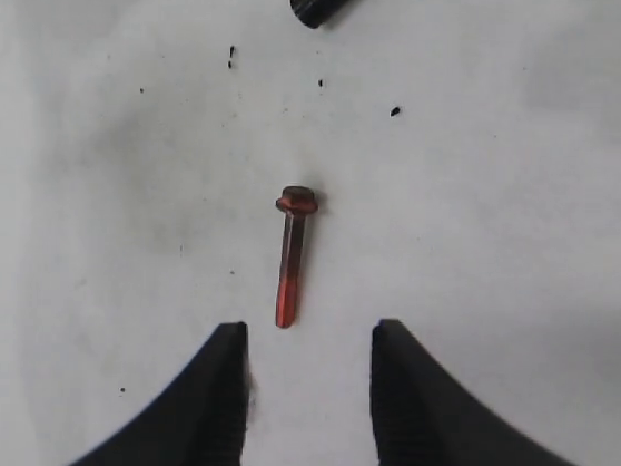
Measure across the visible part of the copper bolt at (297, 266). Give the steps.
Real size: about 6.9 cm
Opposite edges: (297, 186), (297, 316)
Size in the image = 316 - 186 = 130 px
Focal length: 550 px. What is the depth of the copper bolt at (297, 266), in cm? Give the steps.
Depth = focal length * real size / size in the image = 550 * 6.9 / 130 = 29.2 cm
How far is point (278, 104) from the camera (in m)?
0.283
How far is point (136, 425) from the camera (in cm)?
7.8
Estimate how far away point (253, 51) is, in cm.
29.1
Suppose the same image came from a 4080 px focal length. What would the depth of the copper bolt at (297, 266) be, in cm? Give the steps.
Depth = focal length * real size / size in the image = 4080 * 6.9 / 130 = 216.6 cm
